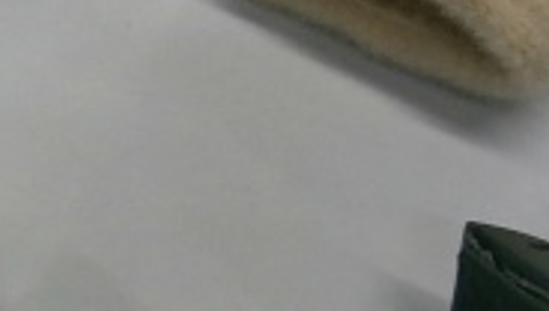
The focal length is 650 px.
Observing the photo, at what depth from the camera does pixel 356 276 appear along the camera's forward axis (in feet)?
0.391

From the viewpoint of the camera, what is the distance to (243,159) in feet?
0.424

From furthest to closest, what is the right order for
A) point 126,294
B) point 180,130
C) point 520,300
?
point 180,130 → point 126,294 → point 520,300

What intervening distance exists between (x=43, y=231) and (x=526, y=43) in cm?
9.1

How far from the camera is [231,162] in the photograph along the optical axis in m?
0.128

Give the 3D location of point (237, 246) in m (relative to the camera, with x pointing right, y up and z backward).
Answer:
(-0.007, -0.017, -0.119)

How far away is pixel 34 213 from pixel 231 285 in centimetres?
3.9

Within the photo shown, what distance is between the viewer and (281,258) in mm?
119

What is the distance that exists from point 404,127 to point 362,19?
0.024 m

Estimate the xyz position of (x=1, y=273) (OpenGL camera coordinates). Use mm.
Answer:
(-48, -21, -108)

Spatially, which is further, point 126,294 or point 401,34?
point 401,34

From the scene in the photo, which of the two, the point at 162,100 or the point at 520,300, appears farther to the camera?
the point at 162,100

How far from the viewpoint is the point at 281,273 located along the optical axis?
4.61 inches

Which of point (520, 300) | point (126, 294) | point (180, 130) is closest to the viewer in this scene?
point (520, 300)

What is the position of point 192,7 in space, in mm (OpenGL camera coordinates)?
(-19, 33, -150)

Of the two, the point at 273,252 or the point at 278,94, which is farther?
the point at 278,94

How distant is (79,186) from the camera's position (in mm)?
120

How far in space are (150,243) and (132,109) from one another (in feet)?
0.101

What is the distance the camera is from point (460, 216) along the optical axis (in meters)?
0.130

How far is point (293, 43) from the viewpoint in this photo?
148 mm

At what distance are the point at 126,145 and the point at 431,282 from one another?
63mm

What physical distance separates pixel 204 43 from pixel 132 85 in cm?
1.9

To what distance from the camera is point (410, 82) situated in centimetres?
14.7
